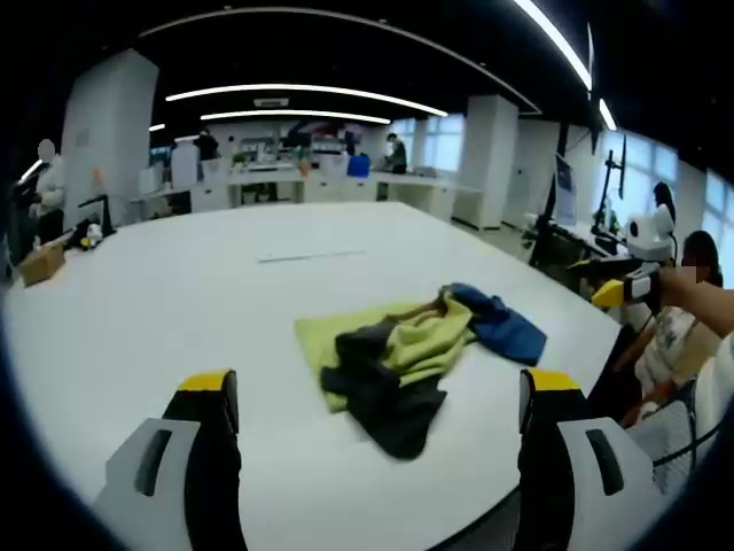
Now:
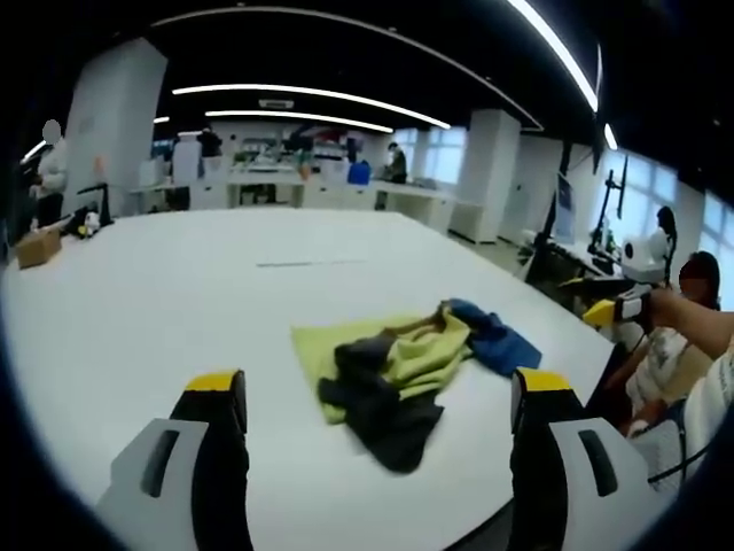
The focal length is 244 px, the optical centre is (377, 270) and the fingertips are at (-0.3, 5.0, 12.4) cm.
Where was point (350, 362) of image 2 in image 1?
[351, 350]
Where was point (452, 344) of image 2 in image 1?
[454, 329]
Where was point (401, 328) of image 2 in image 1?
[403, 315]
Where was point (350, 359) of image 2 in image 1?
[351, 348]
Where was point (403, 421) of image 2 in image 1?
[404, 408]
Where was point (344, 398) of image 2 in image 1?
[346, 386]
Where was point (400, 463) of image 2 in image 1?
[403, 449]
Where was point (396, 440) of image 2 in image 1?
[397, 427]
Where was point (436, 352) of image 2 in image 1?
[438, 337]
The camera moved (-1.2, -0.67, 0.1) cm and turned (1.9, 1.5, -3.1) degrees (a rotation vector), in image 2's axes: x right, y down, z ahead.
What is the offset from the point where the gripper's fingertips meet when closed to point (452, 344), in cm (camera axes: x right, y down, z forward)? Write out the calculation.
In image 1: (454, 329)
Lens distortion: small
Corrected for the turn = (454, 329) rotated by (-1.9, -1.5, 3.1) degrees = (444, 341)
Shift in x = 444 - 452 = -8 px, too small to triangulate
Depth ~ 31.8 cm
Right of the camera ~ 10.5 cm
Down from the camera ~ 10.3 cm
Offset = (right, down, depth) - fingertips = (10.5, 10.3, 31.8) - (-0.3, 5.0, 12.4) = (10.8, 5.3, 19.4) cm
Is that point where the fingertips would close? no
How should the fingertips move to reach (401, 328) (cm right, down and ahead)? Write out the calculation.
In image 1: (403, 315)
Lens distortion: small
Corrected for the turn = (403, 315) rotated by (-1.9, -1.5, 3.1) degrees = (394, 324)
Shift in x = 394 - 401 = -7 px, too small to triangulate
Depth ~ 37.0 cm
Right of the camera ~ 3.8 cm
Down from the camera ~ 9.0 cm
Offset = (right, down, depth) - fingertips = (3.8, 9.0, 37.0) - (-0.3, 5.0, 12.4) = (4.1, 4.0, 24.6) cm
Is that point where the fingertips would close? no
